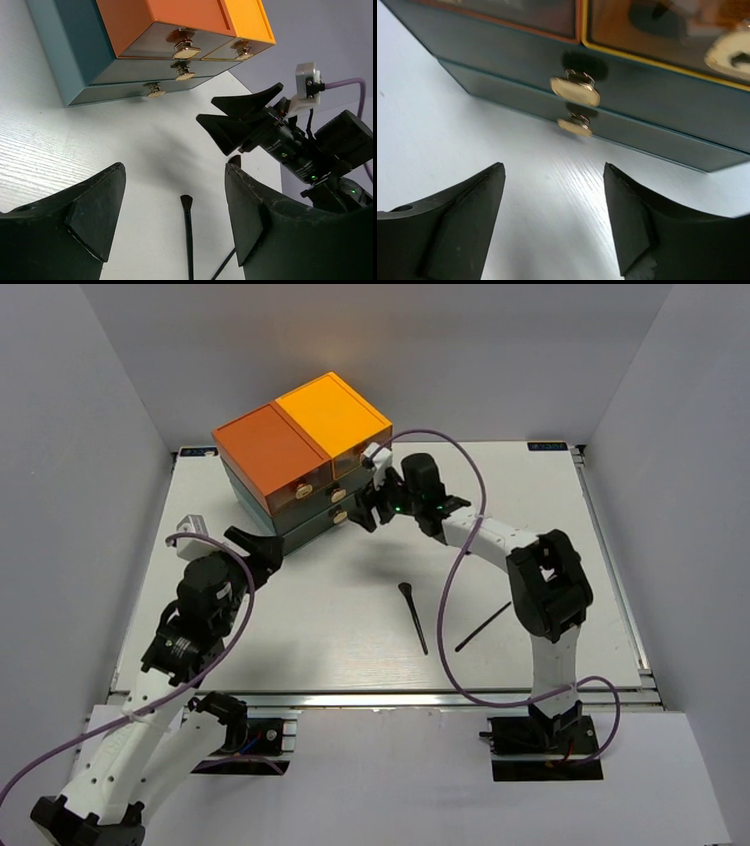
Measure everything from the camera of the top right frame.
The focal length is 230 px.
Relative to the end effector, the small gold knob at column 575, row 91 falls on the right.
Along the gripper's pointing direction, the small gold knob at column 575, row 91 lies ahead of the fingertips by 0.059 meters.
